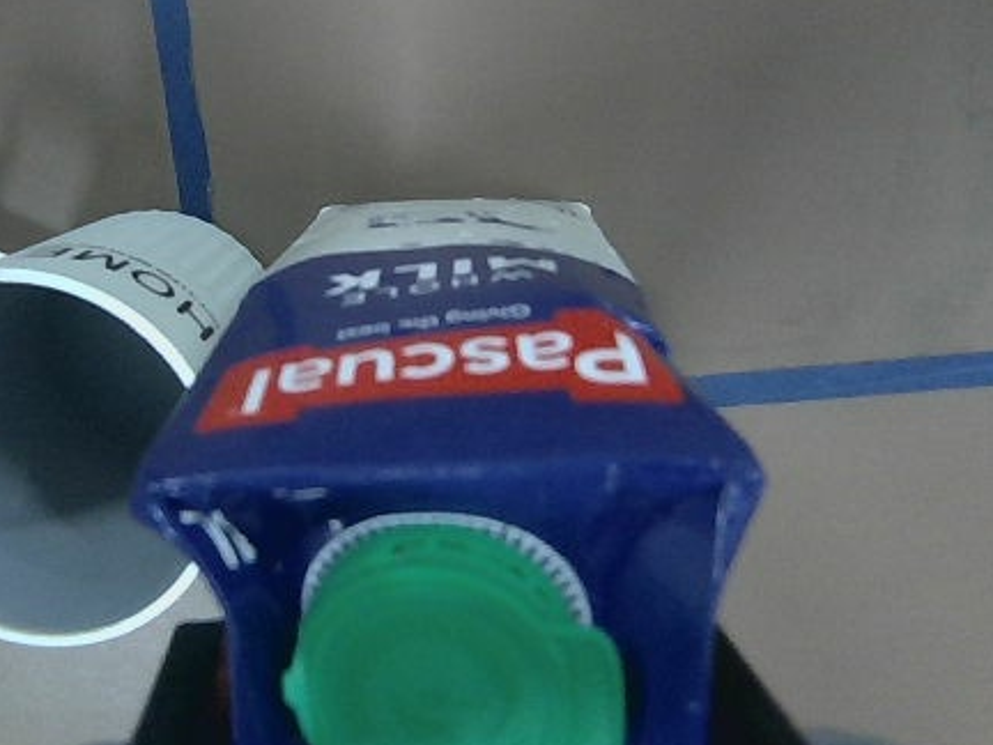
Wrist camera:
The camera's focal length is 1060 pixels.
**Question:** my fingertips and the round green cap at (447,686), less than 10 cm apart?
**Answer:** Yes

